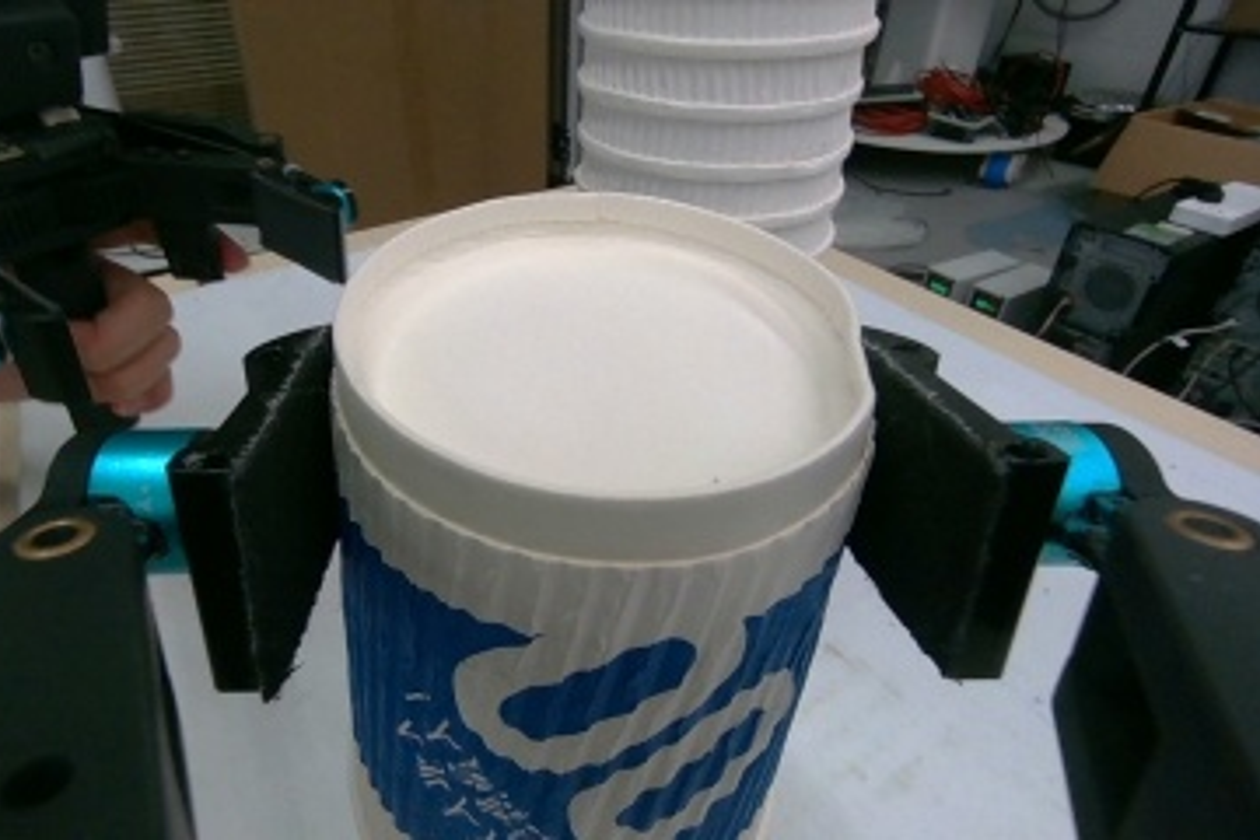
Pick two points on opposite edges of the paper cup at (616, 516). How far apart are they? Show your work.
True size ≈ 5.1 cm
Edges: (351, 516), (848, 516)
Apparent size = 848 - 351 = 497 px
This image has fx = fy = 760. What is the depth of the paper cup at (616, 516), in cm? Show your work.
Distance from the camera = focal length · true size / apparent size = 760 · 5.1 / 497 = 7.8 cm
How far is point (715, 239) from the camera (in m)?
0.104
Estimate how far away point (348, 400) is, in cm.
7.6
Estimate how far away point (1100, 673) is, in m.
0.069
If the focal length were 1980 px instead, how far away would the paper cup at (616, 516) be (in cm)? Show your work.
Distance from the camera = focal length · true size / apparent size = 1980 · 5.1 / 497 = 20.3 cm
